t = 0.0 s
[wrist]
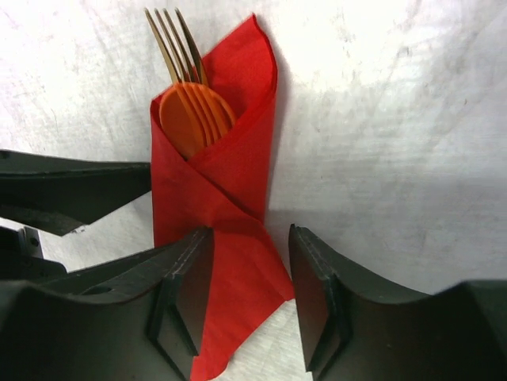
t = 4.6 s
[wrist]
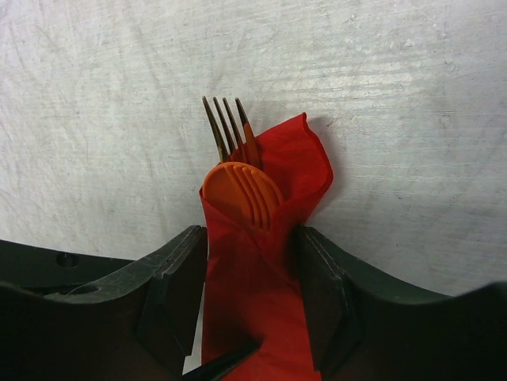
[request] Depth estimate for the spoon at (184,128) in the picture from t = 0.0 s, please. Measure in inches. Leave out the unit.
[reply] 5.7
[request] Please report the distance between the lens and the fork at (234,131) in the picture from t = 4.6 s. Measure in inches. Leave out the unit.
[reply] 5.9
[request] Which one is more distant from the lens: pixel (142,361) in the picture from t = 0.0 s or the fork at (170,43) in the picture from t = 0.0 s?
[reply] fork at (170,43) in the picture from t = 0.0 s
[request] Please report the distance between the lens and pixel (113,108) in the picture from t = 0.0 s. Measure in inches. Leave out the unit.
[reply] 7.8
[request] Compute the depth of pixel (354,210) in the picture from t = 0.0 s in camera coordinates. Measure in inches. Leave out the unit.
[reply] 5.2
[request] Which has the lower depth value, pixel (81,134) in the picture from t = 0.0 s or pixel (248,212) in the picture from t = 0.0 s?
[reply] pixel (248,212) in the picture from t = 0.0 s
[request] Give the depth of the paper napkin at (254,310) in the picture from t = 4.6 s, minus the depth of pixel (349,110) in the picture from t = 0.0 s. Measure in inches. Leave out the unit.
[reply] 1.4
